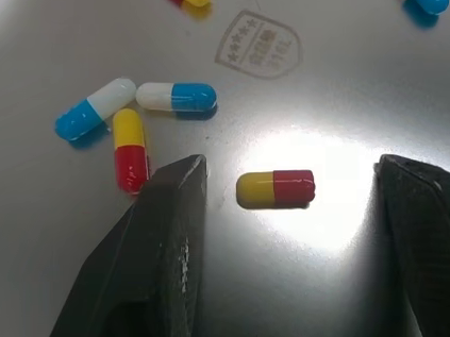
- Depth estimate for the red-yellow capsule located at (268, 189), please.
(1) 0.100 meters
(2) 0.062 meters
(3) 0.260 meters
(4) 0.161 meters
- 1
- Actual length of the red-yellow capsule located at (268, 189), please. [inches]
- 0.7 inches
